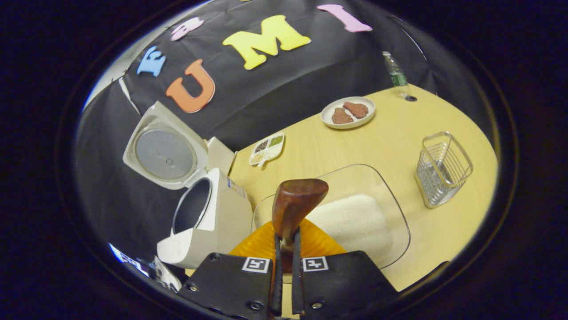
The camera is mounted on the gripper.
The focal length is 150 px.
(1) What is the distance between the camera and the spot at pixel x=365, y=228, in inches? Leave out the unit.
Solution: 7.6
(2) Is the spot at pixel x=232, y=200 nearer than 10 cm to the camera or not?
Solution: no
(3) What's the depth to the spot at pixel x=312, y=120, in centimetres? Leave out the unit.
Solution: 58.0
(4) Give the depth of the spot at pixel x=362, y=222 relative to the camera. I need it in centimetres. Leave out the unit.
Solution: 20.6
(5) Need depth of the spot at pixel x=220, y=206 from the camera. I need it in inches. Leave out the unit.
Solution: 9.3
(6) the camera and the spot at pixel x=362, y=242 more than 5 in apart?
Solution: yes
